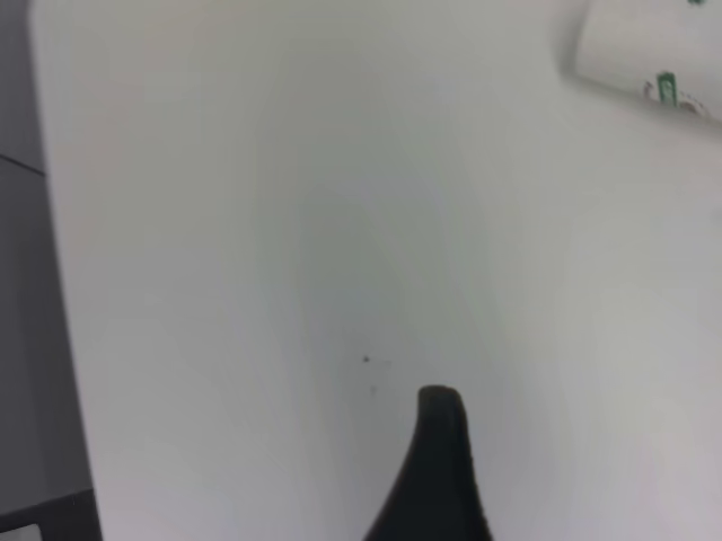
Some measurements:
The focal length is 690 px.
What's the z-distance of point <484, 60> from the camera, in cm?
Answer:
Maybe 51.5 centimetres.
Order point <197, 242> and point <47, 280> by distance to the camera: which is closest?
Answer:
Point <197, 242> is nearer.
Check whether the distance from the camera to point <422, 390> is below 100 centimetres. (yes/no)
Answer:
yes
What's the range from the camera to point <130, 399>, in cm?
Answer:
It's 53.1 centimetres away.
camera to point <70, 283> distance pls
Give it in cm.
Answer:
Around 56.0 centimetres.
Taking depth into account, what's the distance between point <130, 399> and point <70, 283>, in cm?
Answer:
~11.0 centimetres
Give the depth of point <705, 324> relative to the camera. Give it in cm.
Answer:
Depth: 44.7 centimetres.
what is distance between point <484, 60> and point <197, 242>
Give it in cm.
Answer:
It comes to 25.8 centimetres.
